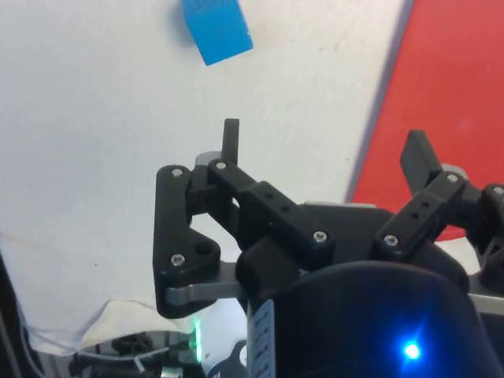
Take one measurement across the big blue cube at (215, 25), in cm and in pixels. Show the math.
Actual size ~ 5.0 cm
Endpoints: (190, 35), (243, 15)
Apparent size = sqrt((243 - 190)**2 + (35 - 15)**2) = 57 px
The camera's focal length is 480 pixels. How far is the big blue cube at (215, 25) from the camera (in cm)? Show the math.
Depth = focal length * actual size / apparent size = 480 * 5.0 / 57 = 42.1 cm
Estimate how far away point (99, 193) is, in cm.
61.0
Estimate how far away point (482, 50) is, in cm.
52.7
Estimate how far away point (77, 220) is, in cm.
63.7
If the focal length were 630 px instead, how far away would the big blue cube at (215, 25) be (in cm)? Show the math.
Depth = focal length * actual size / apparent size = 630 * 5.0 / 57 = 55.3 cm
